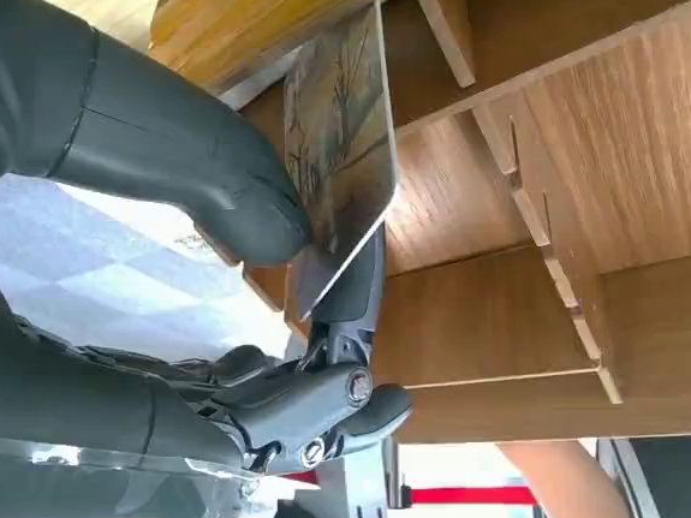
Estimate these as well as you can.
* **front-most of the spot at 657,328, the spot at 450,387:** The spot at 657,328.
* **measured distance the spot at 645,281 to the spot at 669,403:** 0.05 meters.
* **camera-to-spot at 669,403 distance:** 0.19 meters.
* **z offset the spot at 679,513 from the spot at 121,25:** 0.46 meters.
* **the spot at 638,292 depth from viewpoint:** 0.21 meters.
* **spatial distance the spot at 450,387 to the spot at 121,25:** 0.21 meters.
